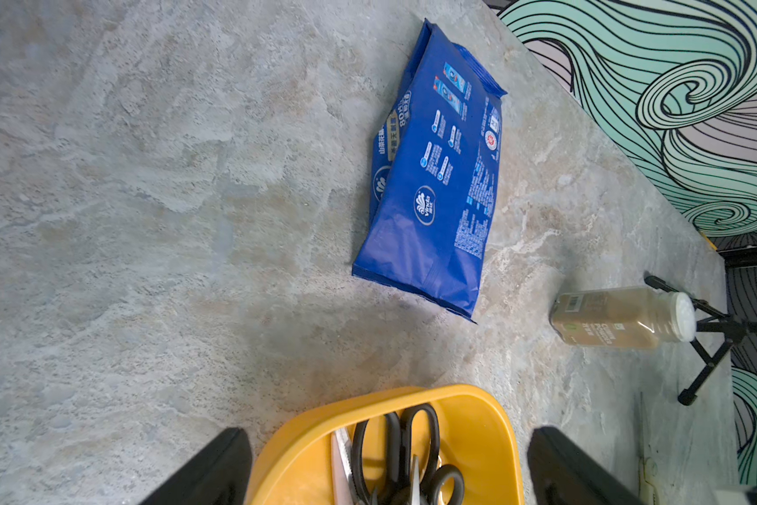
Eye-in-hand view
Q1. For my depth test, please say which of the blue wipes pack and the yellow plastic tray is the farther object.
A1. Measured from the camera, the farther of the blue wipes pack and the yellow plastic tray is the blue wipes pack.

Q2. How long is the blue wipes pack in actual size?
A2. At full length, the blue wipes pack measures close to 212 millimetres.

